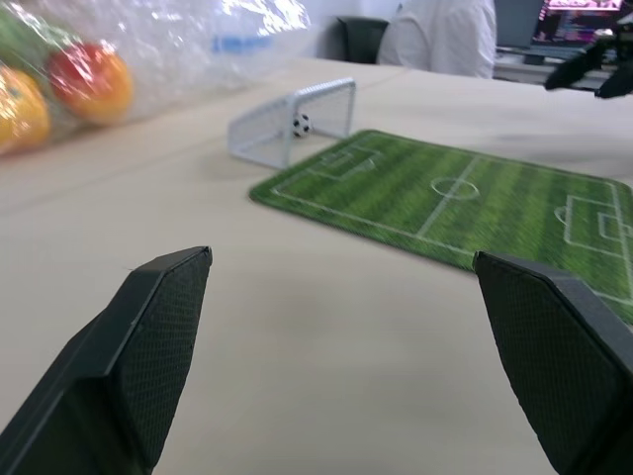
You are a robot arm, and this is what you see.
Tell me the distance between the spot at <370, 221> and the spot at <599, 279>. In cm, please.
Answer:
The distance is about 12.1 centimeters.
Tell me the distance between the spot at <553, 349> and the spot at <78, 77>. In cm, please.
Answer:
The distance is about 36.7 centimeters.
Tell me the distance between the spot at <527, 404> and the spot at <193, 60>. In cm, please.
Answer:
The distance is about 41.5 centimeters.
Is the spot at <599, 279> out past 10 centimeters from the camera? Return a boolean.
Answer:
true
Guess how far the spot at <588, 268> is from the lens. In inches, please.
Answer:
Its depth is about 7.9 inches.
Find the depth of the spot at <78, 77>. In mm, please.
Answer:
Its depth is about 310 millimeters.
